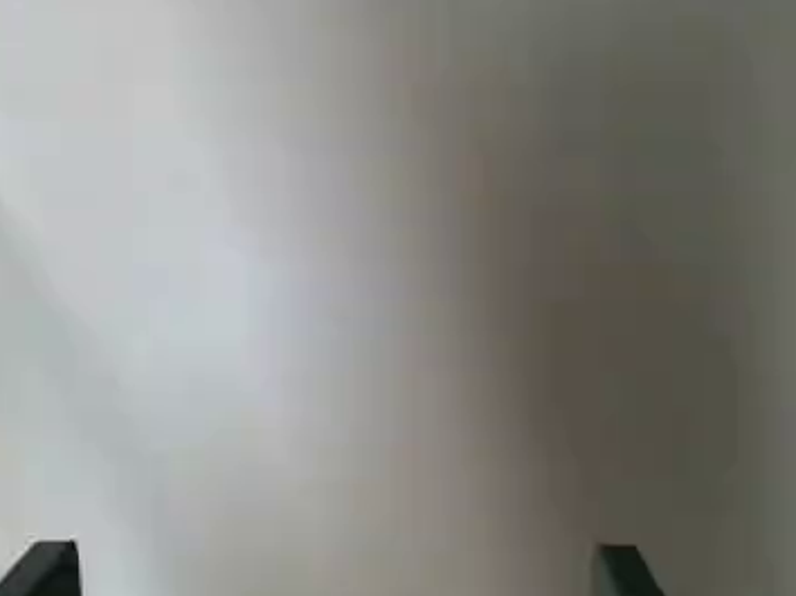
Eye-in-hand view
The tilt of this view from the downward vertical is 19 degrees.
